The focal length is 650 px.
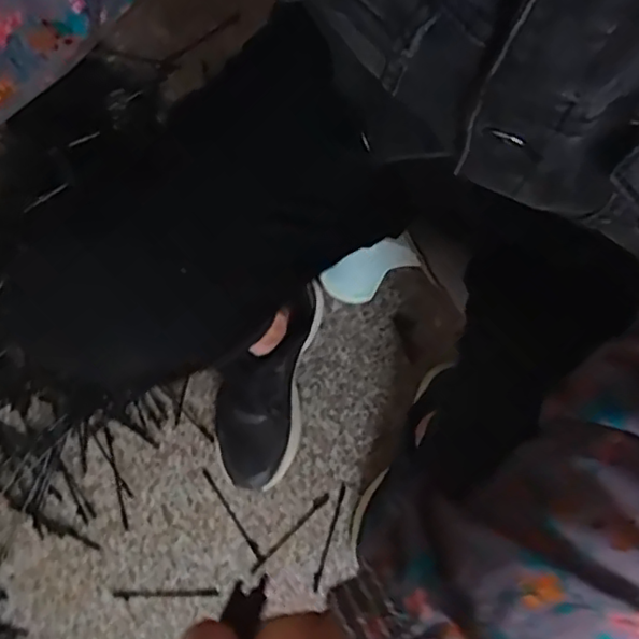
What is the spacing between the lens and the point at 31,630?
2.311ft

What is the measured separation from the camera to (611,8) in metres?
0.188

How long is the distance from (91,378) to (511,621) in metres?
0.617

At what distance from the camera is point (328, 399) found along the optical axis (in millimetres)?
758

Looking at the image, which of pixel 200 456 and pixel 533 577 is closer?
pixel 533 577

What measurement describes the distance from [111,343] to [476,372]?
45.9cm

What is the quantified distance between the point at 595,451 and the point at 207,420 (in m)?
0.548

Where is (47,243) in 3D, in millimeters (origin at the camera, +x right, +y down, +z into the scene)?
(-318, -89, 763)

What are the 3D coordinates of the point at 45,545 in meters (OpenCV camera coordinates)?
(-0.304, 0.251, 0.722)

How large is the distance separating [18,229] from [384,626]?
0.673m

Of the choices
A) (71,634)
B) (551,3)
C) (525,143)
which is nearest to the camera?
(551,3)

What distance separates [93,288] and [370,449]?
37.6 centimetres

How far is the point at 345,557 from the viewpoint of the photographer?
71.9 centimetres

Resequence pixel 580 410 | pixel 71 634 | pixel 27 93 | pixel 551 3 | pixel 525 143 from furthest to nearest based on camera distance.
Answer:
pixel 71 634 → pixel 27 93 → pixel 580 410 → pixel 525 143 → pixel 551 3

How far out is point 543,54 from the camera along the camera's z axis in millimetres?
204

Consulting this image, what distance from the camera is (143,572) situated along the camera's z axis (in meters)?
0.719

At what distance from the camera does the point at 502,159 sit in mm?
269

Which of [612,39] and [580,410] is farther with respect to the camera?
[580,410]

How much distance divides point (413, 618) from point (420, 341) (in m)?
0.554

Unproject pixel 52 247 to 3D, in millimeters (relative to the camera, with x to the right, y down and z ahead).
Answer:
(-313, -84, 763)

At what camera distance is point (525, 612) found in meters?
0.244

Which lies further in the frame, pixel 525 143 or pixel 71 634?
pixel 71 634

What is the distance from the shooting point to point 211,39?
0.848 meters
